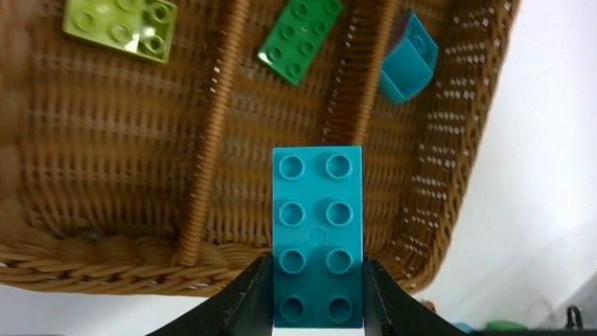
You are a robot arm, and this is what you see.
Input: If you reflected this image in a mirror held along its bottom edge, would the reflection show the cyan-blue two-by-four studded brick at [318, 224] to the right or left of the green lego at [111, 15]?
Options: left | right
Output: right
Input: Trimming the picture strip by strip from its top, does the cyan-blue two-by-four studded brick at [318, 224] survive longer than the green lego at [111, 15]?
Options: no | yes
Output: yes
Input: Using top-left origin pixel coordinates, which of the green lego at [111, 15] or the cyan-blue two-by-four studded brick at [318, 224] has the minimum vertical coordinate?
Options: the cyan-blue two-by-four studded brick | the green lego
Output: the green lego
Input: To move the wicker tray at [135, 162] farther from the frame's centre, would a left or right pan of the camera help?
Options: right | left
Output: right
